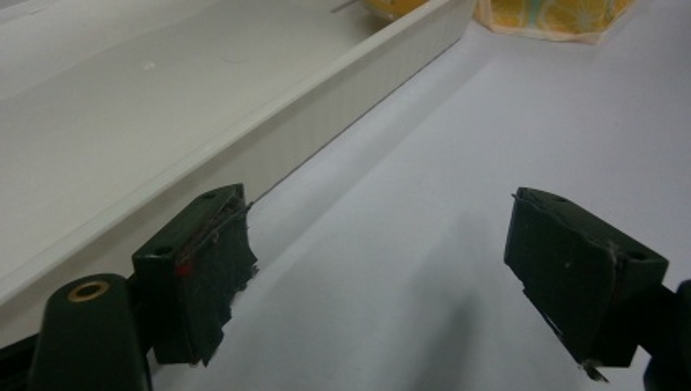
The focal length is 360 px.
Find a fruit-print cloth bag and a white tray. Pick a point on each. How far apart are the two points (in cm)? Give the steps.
Fruit-print cloth bag: at (545, 20), depth ≈ 20.4 cm
White tray: at (173, 98), depth ≈ 16.2 cm
Offset across the image ≈ 20.3 cm
Depth offset = 20.4 - 16.2 = 4.2 cm
Distance = √(offset across the image² + depth offset²) = √(20.3² + 4.2²) = 20.7 cm
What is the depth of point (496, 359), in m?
0.105
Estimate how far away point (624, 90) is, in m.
0.182
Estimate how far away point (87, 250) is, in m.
0.082
